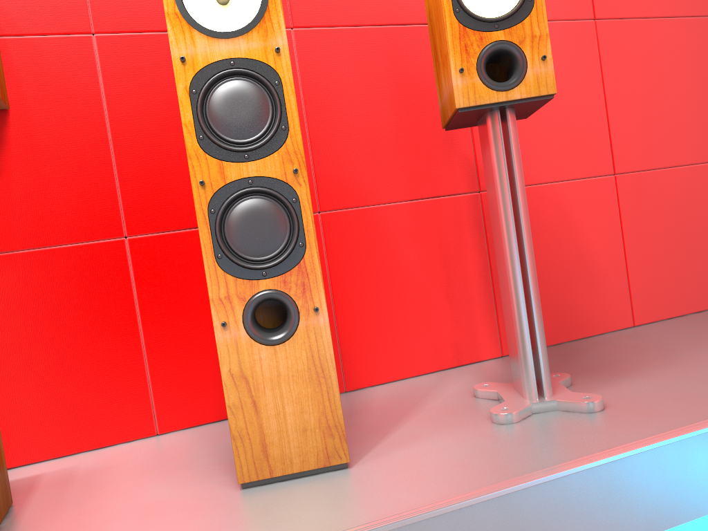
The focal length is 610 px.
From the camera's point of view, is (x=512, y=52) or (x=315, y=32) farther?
(x=315, y=32)

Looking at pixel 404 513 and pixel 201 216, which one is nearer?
pixel 404 513

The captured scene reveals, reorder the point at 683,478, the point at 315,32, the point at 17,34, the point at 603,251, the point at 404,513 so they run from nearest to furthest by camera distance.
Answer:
the point at 404,513, the point at 683,478, the point at 17,34, the point at 315,32, the point at 603,251

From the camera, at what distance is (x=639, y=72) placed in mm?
2019

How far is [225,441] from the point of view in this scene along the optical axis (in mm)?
1400

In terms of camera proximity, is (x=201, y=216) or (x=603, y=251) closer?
(x=201, y=216)

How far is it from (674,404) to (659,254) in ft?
3.15

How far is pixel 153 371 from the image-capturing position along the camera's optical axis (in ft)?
5.02

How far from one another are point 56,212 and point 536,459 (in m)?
1.19

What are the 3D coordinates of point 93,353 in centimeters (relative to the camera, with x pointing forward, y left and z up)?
(149, 63, -21)

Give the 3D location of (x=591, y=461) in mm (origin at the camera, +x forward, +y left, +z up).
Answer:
(990, -384, -317)

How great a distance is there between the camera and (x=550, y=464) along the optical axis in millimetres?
1010

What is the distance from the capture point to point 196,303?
1.56 m

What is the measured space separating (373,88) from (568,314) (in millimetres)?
920

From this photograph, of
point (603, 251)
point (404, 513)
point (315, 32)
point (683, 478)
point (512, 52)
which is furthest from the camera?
point (603, 251)

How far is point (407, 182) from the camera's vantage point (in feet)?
5.75

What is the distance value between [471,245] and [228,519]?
3.62 feet

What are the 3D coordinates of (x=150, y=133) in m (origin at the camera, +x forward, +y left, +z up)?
(1.53, 0.51, 0.33)

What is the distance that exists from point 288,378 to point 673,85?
173 cm

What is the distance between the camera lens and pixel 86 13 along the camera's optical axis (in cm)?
149

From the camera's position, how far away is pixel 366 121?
67.5 inches

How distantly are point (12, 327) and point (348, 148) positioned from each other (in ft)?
3.11

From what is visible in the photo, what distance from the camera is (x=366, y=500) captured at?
3.19 ft
